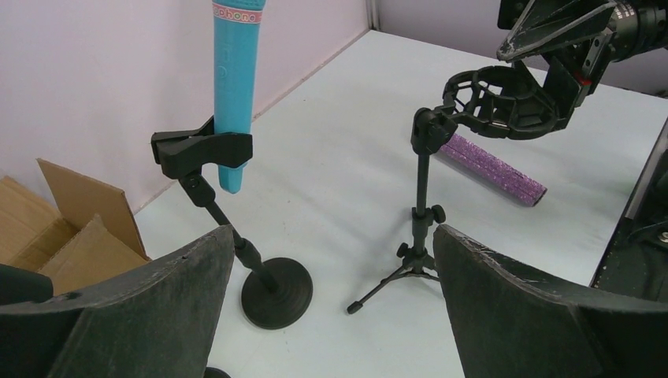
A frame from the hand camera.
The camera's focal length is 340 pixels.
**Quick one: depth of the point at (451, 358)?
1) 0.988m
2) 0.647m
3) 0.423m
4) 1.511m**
3)

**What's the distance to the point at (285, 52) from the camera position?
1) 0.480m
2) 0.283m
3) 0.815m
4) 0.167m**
3)

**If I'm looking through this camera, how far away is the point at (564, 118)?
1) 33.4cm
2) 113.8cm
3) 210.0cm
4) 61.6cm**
1)

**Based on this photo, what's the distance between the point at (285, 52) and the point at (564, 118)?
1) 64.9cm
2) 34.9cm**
1)

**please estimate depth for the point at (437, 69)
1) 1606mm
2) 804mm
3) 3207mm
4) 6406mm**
2)

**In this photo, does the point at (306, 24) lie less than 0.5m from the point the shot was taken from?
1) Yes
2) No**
2)

